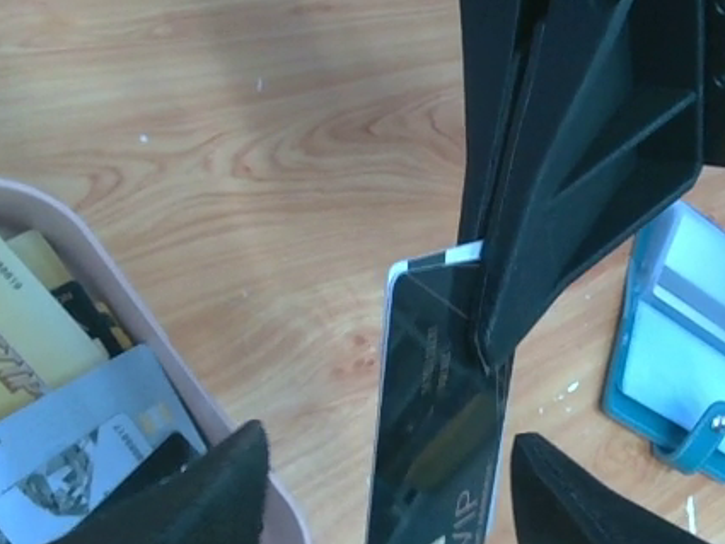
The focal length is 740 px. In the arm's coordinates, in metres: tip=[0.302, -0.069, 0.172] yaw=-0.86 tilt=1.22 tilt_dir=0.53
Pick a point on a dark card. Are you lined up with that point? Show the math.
Dark card: at (442, 398)
Where the gripper would land if lowered straight down: (390, 436)
Offset right in the image ≈ 0.014 m
Offset up in the image ≈ 0.010 m
Image right, in the arm's axes = (cos(yaw), sin(yaw)) = (cos(-0.86), sin(-0.86)) = (0.652, -0.758)
Image up, in the arm's axes = (-sin(yaw), cos(yaw)) = (0.758, 0.652)
Move = offset right × image right + offset up × image up = 0.014 × (0.652, -0.758) + 0.010 × (0.758, 0.652) = (0.017, -0.004) m
Target = tip + move = (0.302, -0.069) + (0.017, -0.004) = (0.319, -0.073) m
Length of the move = √(0.017² + (-0.004)²) = 0.017 m
Lined up (within 0.02 m)? 0.017 < 0.02, so yes
